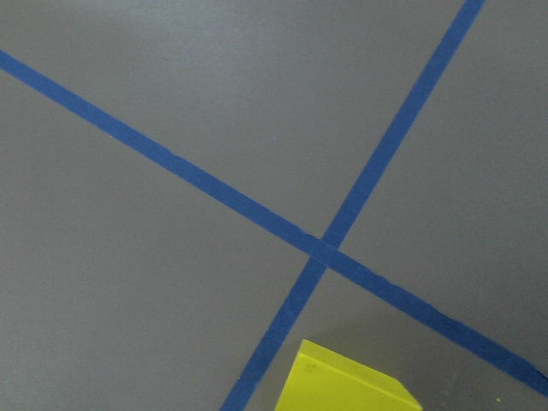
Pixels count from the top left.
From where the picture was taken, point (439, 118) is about 0.21 meters away.
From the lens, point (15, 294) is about 0.22 meters away.
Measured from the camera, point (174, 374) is 0.20 meters away.
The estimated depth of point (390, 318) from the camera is 0.20 meters.
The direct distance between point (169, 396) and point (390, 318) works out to 0.12 meters.
